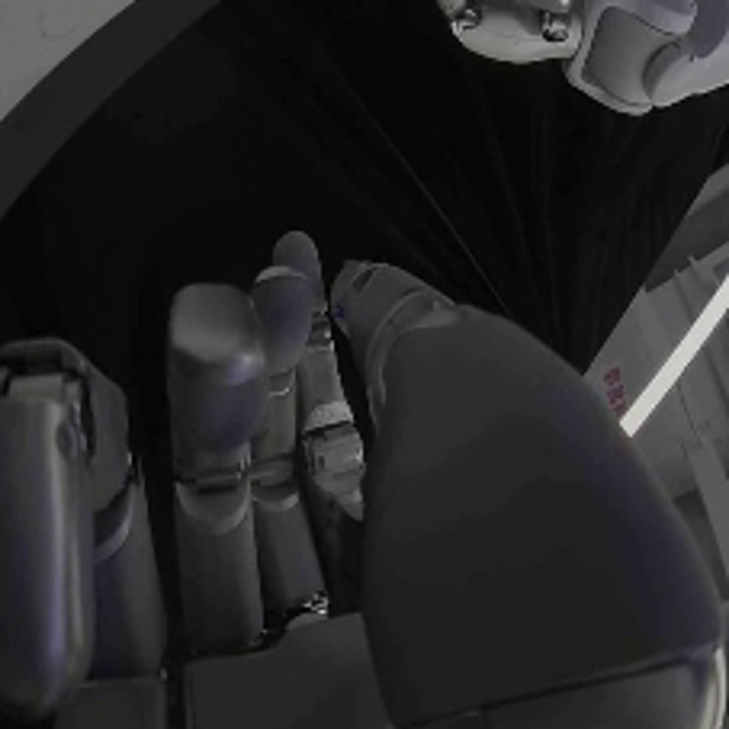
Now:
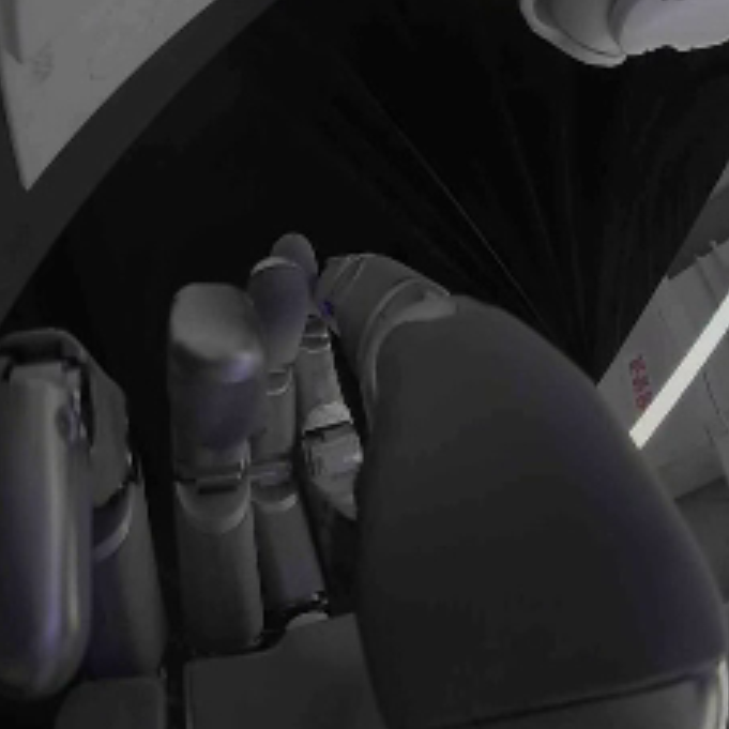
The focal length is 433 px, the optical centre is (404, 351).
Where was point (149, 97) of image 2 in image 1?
[111, 67]
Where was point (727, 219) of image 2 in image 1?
[706, 235]
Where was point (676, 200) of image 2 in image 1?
[655, 211]
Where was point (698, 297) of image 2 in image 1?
[675, 310]
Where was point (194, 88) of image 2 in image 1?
[163, 64]
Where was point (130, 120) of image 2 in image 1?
[90, 88]
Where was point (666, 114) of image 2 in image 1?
[648, 123]
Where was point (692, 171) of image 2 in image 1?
[672, 183]
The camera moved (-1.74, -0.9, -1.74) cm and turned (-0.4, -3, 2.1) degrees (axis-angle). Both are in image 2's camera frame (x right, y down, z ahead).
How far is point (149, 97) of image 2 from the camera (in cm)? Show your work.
Match in image 1: (111, 67)
Lens distortion: too large to triangulate
Estimated depth ≈ 32.3 cm
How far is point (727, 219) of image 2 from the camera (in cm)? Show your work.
Match in image 1: (706, 235)
Lens distortion: too large to triangulate
Estimated depth ≈ 210.6 cm
